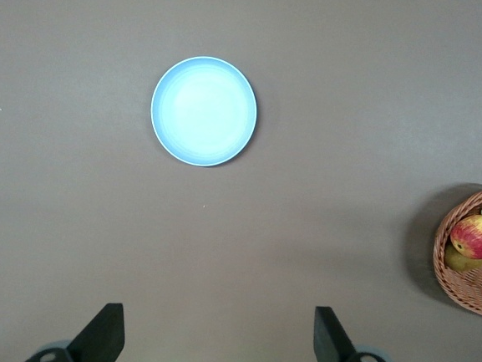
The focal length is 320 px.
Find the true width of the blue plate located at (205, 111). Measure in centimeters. 20 centimeters
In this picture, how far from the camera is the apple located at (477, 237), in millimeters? 522 millimeters
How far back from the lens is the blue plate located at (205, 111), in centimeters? 62 centimeters
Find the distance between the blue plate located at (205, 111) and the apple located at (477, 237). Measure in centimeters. 52 centimeters
